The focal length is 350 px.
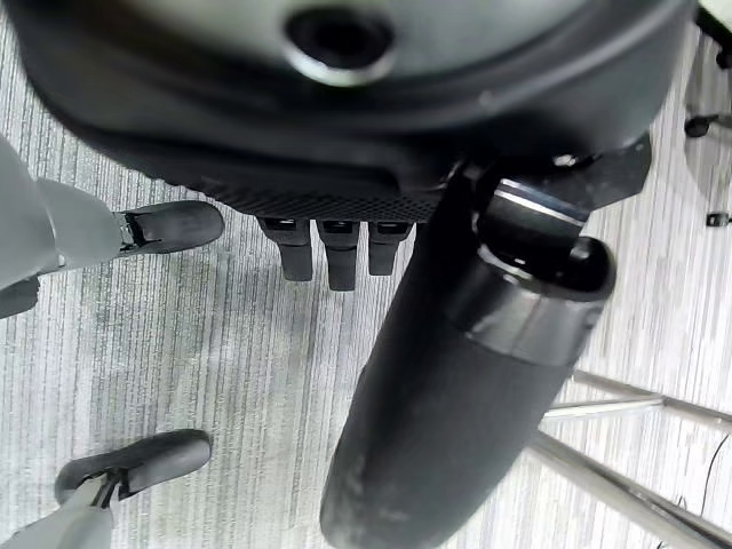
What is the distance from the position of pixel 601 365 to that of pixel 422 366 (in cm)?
109.2

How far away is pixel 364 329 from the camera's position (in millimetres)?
681

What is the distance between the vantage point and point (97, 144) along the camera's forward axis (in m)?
0.060

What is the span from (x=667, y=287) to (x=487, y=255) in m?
1.328

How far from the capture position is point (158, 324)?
0.547m

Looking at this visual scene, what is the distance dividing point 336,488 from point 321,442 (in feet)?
2.050

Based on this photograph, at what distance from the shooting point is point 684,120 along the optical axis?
106.3 cm

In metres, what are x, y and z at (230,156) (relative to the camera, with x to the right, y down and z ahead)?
(-0.027, -0.023, 0.061)

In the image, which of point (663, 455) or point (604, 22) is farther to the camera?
point (663, 455)

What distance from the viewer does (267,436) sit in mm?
616

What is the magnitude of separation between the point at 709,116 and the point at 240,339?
1.429 meters

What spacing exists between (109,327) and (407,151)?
2.060ft

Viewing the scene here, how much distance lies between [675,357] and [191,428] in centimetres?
134.6

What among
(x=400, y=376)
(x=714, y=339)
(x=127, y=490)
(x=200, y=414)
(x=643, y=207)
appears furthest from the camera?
(x=714, y=339)

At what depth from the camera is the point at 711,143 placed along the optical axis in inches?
44.43

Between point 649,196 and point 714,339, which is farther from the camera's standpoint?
point 714,339

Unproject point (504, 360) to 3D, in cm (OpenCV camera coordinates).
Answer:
(2.0, 1.2, 5.9)

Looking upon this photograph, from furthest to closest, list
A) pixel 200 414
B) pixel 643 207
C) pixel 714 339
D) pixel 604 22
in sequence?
pixel 714 339, pixel 643 207, pixel 200 414, pixel 604 22

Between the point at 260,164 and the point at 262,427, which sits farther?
the point at 262,427

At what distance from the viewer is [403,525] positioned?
3.07 inches

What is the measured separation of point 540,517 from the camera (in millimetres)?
894

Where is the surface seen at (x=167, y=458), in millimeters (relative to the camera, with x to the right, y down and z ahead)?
(-322, 253, 525)

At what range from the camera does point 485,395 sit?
62mm
